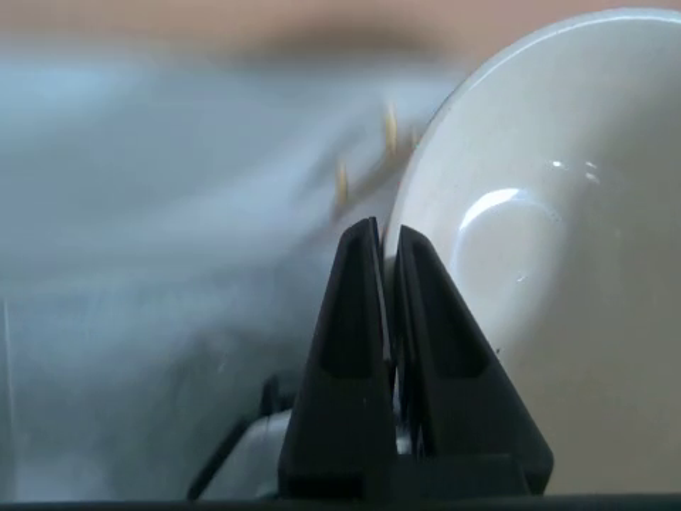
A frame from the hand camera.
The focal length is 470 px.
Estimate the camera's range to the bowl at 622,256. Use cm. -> Roughly 16.4 centimeters from the viewpoint.
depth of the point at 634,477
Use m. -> Estimated at 0.143 meters.
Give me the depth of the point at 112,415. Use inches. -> Roughly 30.5 inches.
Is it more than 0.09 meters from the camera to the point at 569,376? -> yes
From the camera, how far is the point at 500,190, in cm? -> About 15.9 centimeters from the camera.
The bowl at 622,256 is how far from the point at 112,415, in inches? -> Somewhere around 32.6 inches.
